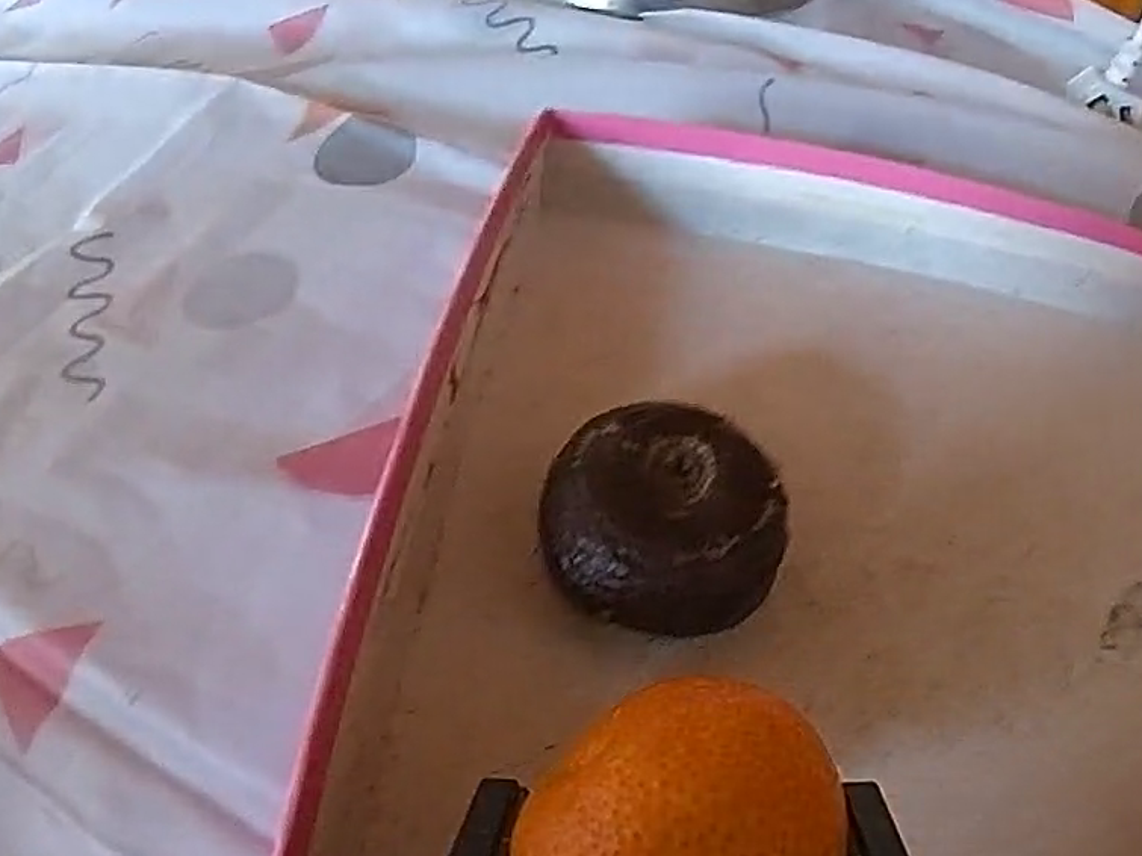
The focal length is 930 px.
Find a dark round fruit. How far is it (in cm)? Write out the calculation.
Location: (661, 507)
Edges: (539, 519), (787, 519)
Size in the image = 787 − 539 = 248 px
Actual size ≈ 4.1 cm
Depth = focal length × actual size ÷ size in the image = 930 × 4.1 ÷ 248 = 15.4 cm
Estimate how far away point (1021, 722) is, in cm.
16.3
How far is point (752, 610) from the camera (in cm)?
15.8
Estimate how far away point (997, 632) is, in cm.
17.5
